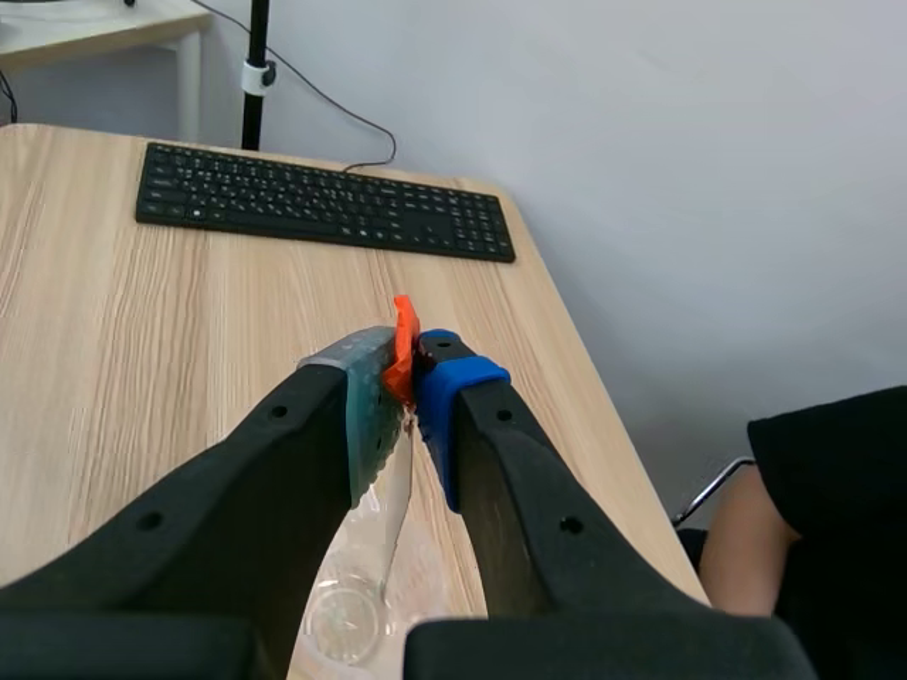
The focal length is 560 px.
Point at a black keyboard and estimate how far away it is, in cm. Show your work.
Pixel: (203, 190)
Edges: (140, 182), (504, 222)
Apparent span = √((504 - 140)² + (222 - 182)²) = 366 px
True span ≈ 40.9 cm
Distance from the camera = focal length · true span / apparent span = 560 · 40.9 / 366 = 62.6 cm
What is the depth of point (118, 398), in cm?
41.9
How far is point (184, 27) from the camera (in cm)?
84.6
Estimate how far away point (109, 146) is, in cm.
58.7
